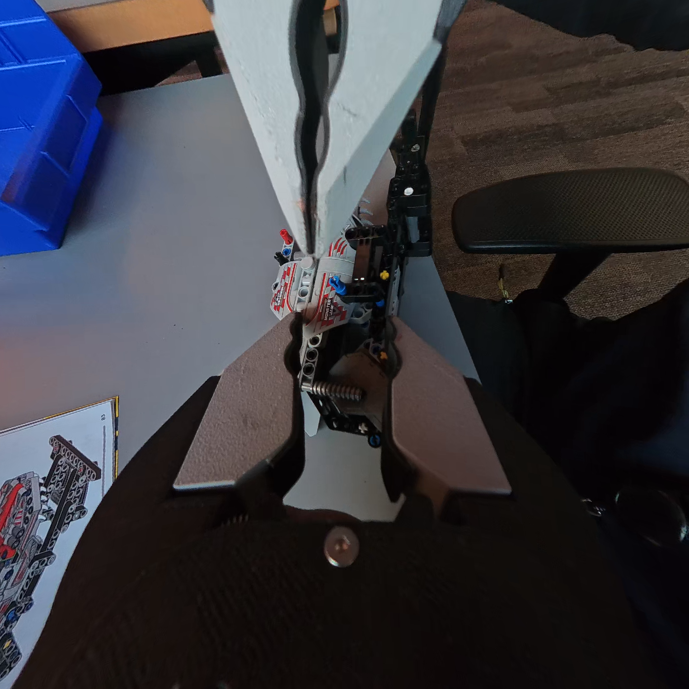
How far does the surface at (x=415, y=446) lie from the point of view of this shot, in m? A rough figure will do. 0.07m.
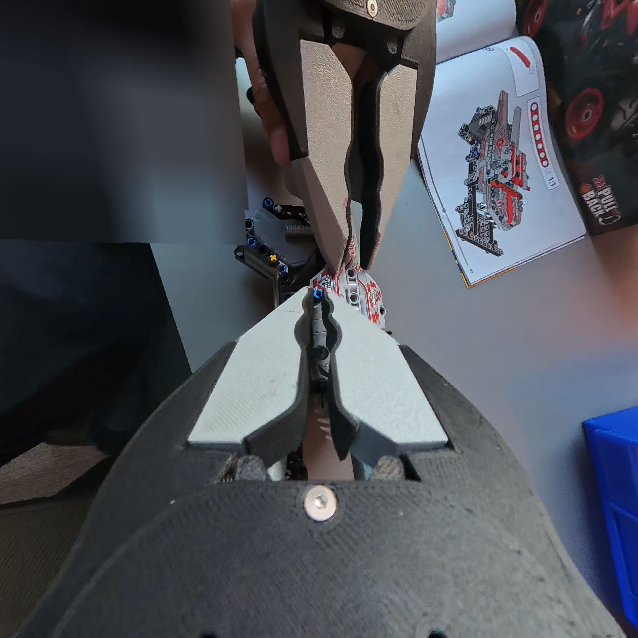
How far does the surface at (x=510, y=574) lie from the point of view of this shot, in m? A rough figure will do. 0.04m.
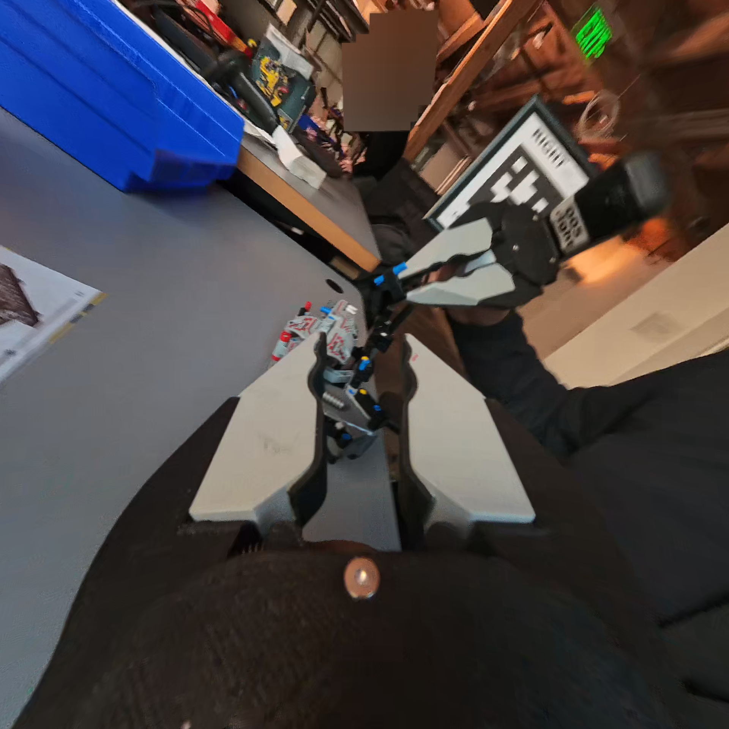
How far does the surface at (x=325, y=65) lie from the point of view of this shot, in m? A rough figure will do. 4.99m.
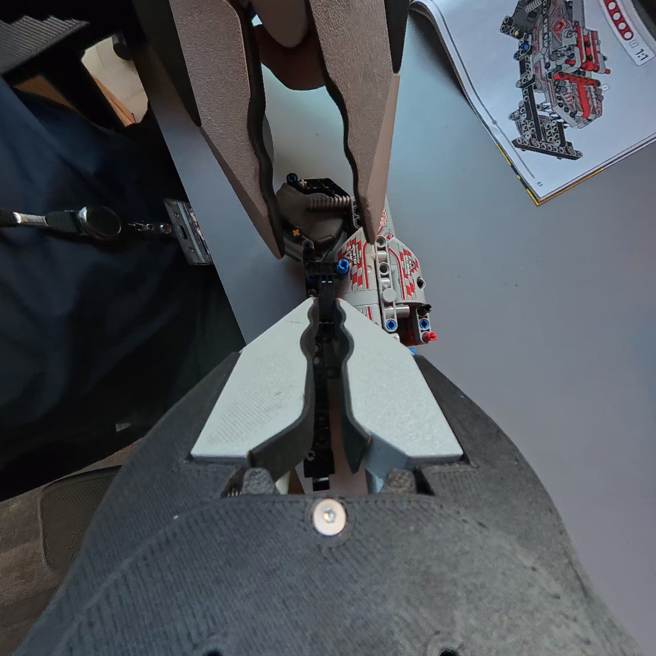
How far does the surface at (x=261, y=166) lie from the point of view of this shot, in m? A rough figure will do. 0.12m.
